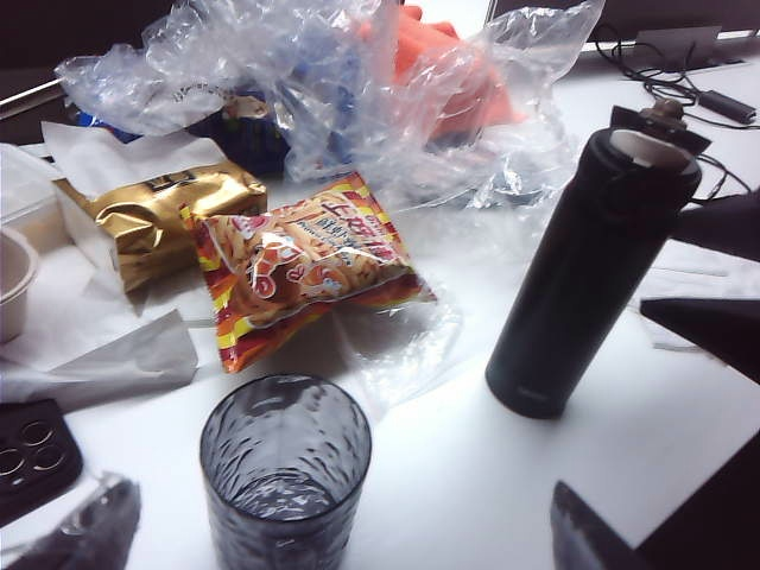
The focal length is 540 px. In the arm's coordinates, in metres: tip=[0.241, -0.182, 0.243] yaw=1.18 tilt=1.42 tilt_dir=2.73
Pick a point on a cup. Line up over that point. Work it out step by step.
Cup: pixel (286, 476)
Spot straight below the gripper: below the picture
Error right in the picture ≈ -0.029 m
Error up in the picture ≈ 0.132 m
Picture right, in the arm's axes = (cos(yaw), sin(yaw)) = (cos(1.18), sin(1.18)) = (0.381, 0.925)
Picture up, in the arm's axes = (-sin(yaw), cos(yaw)) = (-0.925, 0.381)
Move = error right × picture right + error up × picture up = -0.029 × (0.381, 0.925) + 0.132 × (-0.925, 0.381) = (-0.133, 0.023) m
Goal = tip + move = (0.241, -0.182) + (-0.133, 0.023) = (0.108, -0.159) m
Length of the move = √((-0.133)² + 0.023²) = 0.135 m
Lined up before moving (within 0.02 m)? 0.135 ≥ 0.02, so no
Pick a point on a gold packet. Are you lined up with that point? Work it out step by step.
Gold packet: pixel (156, 219)
Spot straight below the gripper: below the picture
Error right in the picture ≈ -0.153 m
Error up in the picture ≈ 0.297 m
Picture right, in the arm's axes = (cos(yaw), sin(yaw)) = (cos(1.18), sin(1.18)) = (0.381, 0.925)
Picture up, in the arm's axes = (-sin(yaw), cos(yaw)) = (-0.925, 0.381)
Move = error right × picture right + error up × picture up = -0.153 × (0.381, 0.925) + 0.297 × (-0.925, 0.381) = (-0.333, -0.028) m
Goal = tip + move = (0.241, -0.182) + (-0.333, -0.028) = (-0.092, -0.210) m
Length of the move = √((-0.333)² + (-0.028)²) = 0.334 m
Lined up (within 0.02 m)? 0.334 ≥ 0.02, so no
